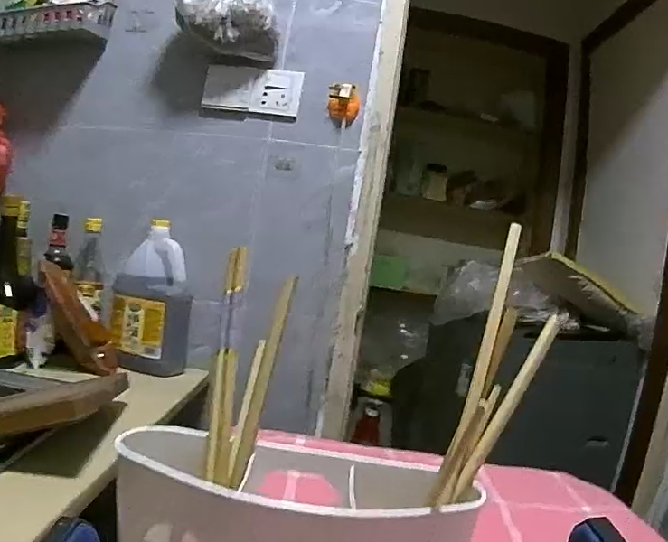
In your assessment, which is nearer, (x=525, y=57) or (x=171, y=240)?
(x=171, y=240)

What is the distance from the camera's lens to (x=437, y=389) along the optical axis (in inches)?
64.78

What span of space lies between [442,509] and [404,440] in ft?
5.813

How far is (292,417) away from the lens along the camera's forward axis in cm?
97.0

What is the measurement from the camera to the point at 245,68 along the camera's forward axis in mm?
947

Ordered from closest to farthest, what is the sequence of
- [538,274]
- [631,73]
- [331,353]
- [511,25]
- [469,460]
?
1. [469,460]
2. [331,353]
3. [538,274]
4. [631,73]
5. [511,25]

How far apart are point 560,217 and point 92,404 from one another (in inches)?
81.84

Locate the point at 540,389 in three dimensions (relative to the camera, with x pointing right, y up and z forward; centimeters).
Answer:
(53.5, -29.3, 134.1)

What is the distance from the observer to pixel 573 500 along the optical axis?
0.540m

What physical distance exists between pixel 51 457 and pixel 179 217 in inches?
21.95

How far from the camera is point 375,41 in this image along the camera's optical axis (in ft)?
3.158

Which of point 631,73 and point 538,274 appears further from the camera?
point 631,73

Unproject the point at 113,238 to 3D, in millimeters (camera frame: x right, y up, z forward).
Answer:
(-399, 70, 957)

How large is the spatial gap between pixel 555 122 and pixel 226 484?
7.499 feet

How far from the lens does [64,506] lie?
15.37 inches

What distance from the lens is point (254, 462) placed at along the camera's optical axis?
0.973 ft

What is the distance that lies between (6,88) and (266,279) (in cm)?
67.9

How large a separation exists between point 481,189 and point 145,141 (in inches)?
64.91

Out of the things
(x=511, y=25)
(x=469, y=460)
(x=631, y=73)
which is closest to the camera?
(x=469, y=460)

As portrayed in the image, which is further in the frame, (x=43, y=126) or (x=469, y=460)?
(x=43, y=126)

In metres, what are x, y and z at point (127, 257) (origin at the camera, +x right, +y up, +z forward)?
(-0.371, 0.032, 0.959)

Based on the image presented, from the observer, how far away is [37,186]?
95.5cm

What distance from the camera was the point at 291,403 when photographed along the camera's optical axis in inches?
38.19
